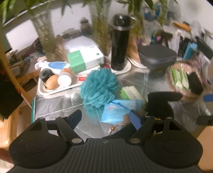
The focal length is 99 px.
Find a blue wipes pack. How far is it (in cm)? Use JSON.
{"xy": [120, 109], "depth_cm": 29.5}
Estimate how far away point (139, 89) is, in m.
0.371
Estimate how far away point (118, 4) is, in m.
0.662
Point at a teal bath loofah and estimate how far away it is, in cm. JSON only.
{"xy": [99, 88], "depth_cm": 25.8}
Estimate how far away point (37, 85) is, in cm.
67.5
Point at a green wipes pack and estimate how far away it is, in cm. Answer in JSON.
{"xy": [130, 91], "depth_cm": 33.7}
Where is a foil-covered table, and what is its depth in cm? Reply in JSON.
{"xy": [56, 105], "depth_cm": 32.9}
